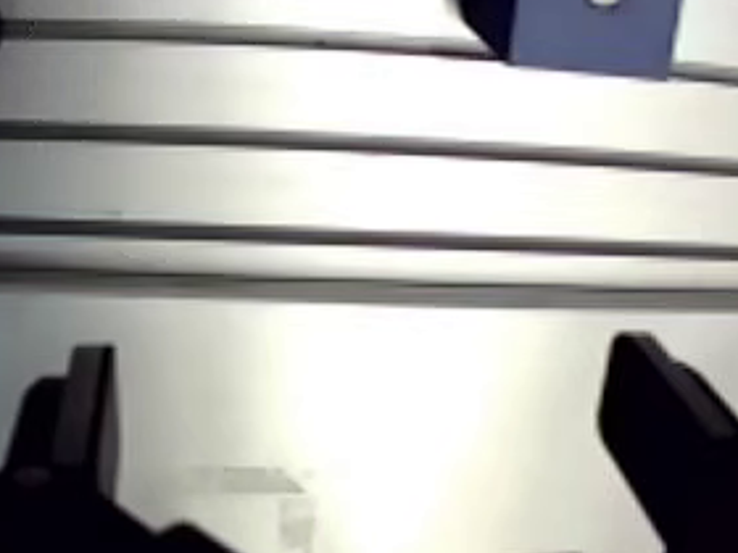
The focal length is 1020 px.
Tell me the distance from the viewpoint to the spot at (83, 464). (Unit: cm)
About 12.6cm
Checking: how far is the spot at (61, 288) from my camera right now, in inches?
About 18.8in
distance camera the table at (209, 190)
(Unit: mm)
About 476mm
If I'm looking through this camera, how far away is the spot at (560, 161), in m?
About 0.503m
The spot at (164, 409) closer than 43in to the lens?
Yes
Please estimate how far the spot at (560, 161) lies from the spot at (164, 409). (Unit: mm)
About 239mm
